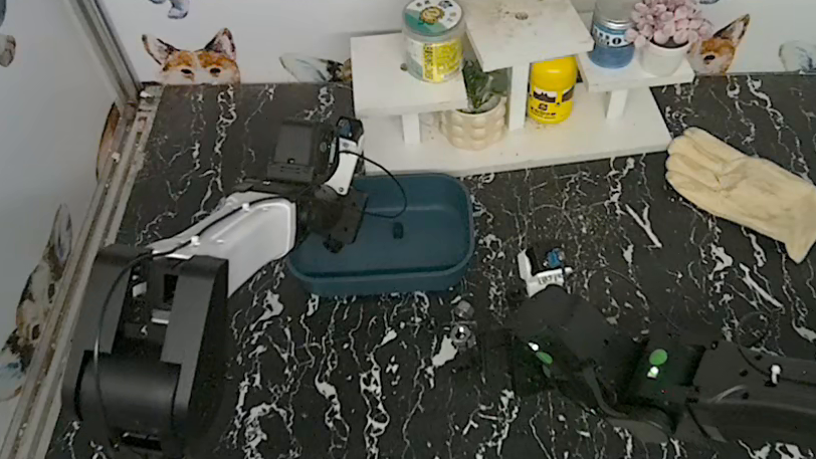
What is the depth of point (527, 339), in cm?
63.8
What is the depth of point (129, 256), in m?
0.537
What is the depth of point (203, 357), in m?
0.514
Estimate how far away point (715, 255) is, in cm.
103.2
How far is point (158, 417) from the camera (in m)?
0.503
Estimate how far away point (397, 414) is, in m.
0.892
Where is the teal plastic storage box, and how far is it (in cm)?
(415, 234), 105.4 cm
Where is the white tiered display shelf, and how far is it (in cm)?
(530, 84), 109.9 cm
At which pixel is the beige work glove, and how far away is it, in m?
(772, 202), 1.084 m
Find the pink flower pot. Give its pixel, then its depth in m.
(664, 26), 0.946 m
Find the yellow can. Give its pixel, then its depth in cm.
(554, 81), 109.5 cm
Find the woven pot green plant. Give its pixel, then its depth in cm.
(480, 125), 108.1 cm
